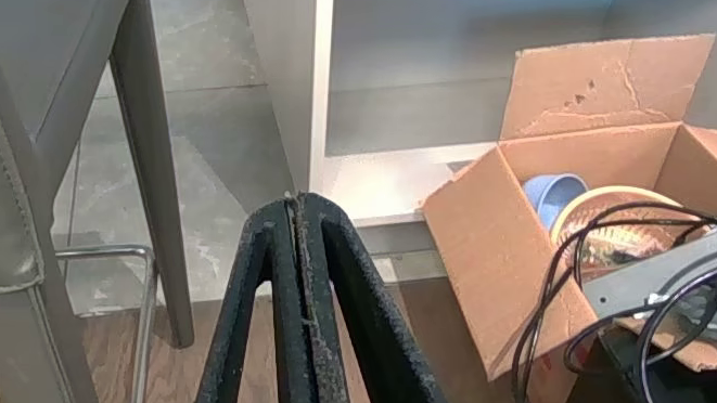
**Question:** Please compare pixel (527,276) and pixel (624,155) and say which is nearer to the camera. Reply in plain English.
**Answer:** Pixel (527,276) sits closer.

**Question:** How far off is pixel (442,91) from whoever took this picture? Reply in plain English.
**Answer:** That's 47.6 in.

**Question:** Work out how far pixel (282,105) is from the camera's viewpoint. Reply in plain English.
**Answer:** Somewhere near 42.5 in.

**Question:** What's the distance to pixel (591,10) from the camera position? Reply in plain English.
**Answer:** 47.9 in.

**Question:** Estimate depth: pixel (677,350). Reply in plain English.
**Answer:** Its depth is about 23.2 in.

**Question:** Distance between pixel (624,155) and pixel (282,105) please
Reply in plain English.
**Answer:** My estimate is 18.7 in.

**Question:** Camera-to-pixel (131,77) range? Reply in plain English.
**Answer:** Around 25.7 in.

